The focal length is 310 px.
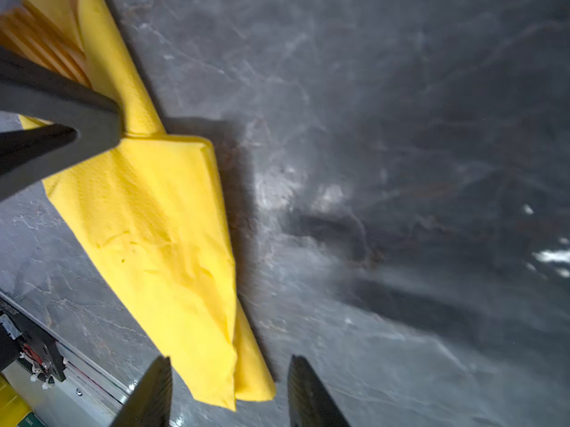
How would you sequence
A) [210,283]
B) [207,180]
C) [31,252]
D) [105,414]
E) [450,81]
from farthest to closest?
[105,414] → [31,252] → [210,283] → [207,180] → [450,81]

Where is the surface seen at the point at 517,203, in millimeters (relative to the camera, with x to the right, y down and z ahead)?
(51, -3, 81)

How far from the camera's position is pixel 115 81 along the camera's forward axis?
0.332 ft

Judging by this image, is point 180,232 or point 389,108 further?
point 180,232

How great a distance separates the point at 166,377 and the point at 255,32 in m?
0.09

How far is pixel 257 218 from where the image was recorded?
11.3 cm

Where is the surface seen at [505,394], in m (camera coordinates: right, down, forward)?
(0.062, 0.049, 0.106)

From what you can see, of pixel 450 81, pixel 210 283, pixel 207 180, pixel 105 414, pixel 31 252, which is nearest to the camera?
pixel 450 81

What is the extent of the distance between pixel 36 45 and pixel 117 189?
2.30 inches

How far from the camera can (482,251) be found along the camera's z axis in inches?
3.50

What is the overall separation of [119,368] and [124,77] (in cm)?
23.8

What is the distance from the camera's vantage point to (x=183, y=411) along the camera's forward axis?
221 mm

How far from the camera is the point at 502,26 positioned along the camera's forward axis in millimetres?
68

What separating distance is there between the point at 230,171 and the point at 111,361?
9.21 inches

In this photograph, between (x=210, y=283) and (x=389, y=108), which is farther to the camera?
(x=210, y=283)

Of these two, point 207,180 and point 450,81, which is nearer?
point 450,81

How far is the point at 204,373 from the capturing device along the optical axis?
0.15 meters

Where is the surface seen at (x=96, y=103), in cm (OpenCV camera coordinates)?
(-6.6, -3.6, 9.6)

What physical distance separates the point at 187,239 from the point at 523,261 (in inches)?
4.00

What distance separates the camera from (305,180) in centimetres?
9.9

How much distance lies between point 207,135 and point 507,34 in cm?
8.0

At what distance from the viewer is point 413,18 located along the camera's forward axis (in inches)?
2.81

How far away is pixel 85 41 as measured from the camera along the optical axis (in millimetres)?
98
